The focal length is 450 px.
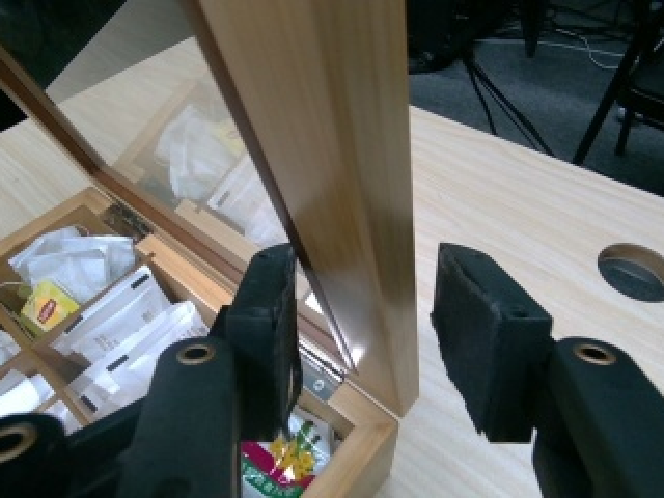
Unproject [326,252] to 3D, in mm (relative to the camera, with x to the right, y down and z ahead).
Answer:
(-1, 1, 88)

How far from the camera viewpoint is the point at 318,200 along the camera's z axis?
2.93 inches

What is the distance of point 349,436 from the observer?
0.562 ft

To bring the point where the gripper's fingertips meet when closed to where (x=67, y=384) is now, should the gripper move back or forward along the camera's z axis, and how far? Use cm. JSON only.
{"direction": "forward", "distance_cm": 8.6}

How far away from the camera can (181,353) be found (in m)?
0.068

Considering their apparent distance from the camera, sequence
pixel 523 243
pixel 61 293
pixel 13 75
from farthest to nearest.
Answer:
pixel 523 243 → pixel 61 293 → pixel 13 75

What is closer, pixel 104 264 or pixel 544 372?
pixel 544 372

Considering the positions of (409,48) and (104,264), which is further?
(409,48)

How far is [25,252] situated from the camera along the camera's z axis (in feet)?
0.779

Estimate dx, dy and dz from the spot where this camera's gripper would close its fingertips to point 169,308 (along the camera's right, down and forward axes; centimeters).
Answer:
(-9.3, 2.5, 12.2)

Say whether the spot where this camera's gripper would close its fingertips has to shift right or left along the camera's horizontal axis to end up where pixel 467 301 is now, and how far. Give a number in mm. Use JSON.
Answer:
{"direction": "right", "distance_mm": 18}

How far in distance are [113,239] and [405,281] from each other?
20.1 centimetres

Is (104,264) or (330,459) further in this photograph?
(104,264)

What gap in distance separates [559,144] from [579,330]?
4.238ft

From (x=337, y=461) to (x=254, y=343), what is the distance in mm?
115

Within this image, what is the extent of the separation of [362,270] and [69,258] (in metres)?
0.212

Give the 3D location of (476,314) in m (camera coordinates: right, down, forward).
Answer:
(0.025, 0.012, 0.080)

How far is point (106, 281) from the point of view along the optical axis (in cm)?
23.9

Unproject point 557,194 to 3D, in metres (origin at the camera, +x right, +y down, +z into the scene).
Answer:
(0.177, -0.043, 0.356)

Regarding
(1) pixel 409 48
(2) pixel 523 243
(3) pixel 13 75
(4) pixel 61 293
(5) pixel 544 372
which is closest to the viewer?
(5) pixel 544 372

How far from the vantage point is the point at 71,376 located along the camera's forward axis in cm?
21.3

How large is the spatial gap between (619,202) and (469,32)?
1511 millimetres

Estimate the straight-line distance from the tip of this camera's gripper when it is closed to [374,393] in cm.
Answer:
7.9

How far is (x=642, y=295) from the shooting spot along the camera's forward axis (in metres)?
0.294

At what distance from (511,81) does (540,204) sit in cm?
148.1

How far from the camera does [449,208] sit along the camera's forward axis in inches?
13.84

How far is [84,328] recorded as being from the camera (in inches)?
8.45
